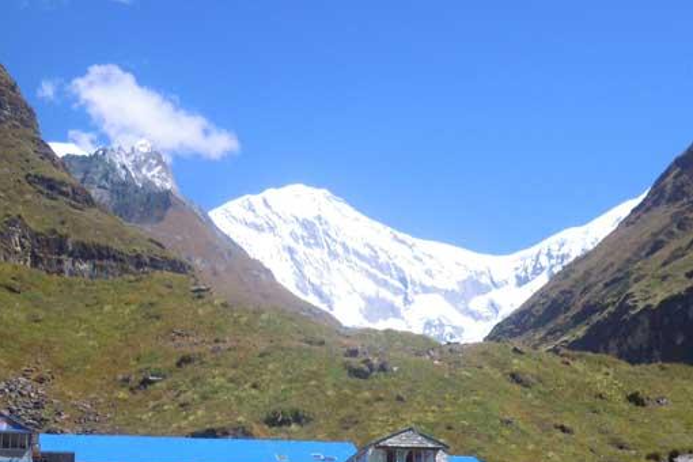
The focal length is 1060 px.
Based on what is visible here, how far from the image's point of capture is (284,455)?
198 feet

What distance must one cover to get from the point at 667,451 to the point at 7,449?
42460 mm

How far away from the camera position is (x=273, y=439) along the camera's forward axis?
68950 millimetres

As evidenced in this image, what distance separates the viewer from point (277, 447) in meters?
61.8

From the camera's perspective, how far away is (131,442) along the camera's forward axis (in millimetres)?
59687

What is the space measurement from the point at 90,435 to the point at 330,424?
61.8ft

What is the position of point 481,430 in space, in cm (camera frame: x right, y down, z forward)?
(913, 1346, 7189)

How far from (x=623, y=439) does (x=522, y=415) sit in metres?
7.41

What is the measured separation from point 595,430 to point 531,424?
459cm

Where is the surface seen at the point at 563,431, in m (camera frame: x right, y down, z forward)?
(15.16, 14.03, 74.51)

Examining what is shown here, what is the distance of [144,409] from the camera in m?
76.6

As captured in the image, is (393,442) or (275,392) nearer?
(393,442)

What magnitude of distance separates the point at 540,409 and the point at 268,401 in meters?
20.5

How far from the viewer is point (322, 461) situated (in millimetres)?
60405

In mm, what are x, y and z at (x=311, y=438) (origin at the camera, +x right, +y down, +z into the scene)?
(-2332, 13892, 71063)

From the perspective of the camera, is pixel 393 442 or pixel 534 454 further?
pixel 534 454

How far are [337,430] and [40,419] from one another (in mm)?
19965

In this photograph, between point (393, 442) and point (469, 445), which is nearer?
point (393, 442)

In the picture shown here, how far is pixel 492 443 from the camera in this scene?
228ft

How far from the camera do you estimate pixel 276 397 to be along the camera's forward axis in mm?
78484
